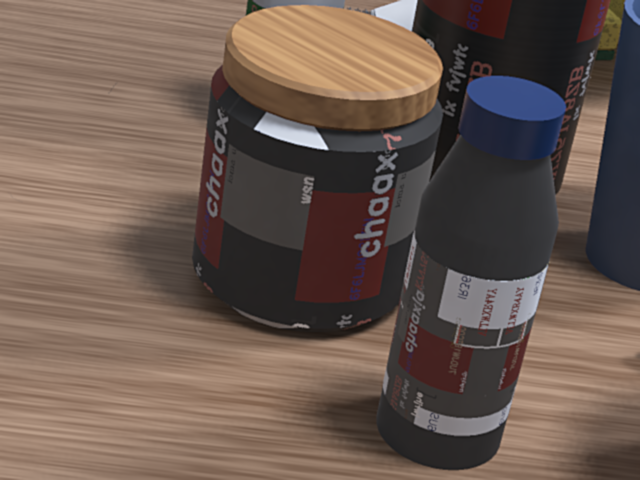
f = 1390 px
how far apart the jar near (315, 166) and the bottle near (474, 279) around 8.1 cm
Of the jar near (315, 166) and the spot at (556, 254), which one is farther from the camera? the spot at (556, 254)
So how far is the spot at (590, 114) from the spot at (485, 258)? around 32.7 cm
Need depth of the bottle near (474, 279) from the camera. around 42.2 cm
What is the distance between the spot at (528, 83) and the spot at (556, 254), measured point to point? around 18.1 cm
